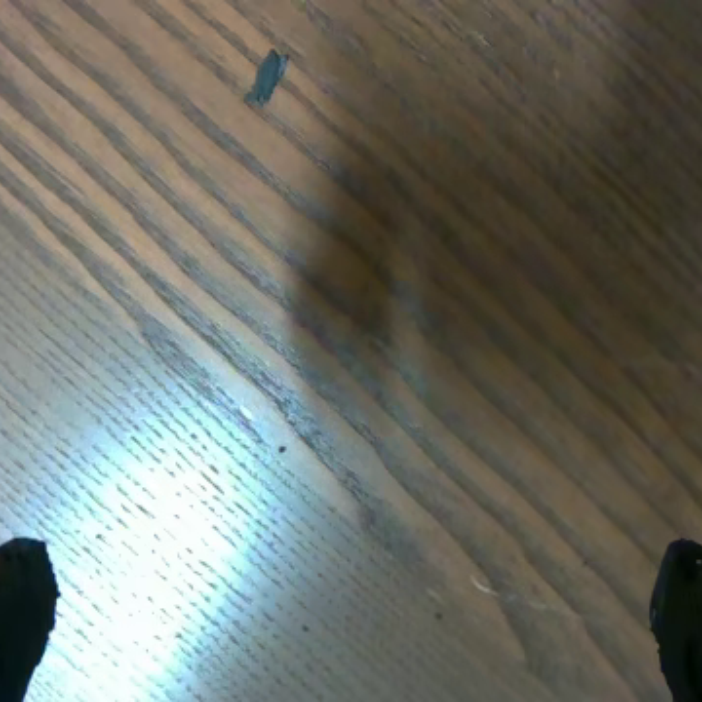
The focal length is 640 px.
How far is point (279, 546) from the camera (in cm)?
18.1
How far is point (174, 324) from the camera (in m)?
0.17
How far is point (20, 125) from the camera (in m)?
0.17
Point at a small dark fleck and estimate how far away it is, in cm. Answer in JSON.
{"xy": [270, 75], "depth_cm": 16.4}
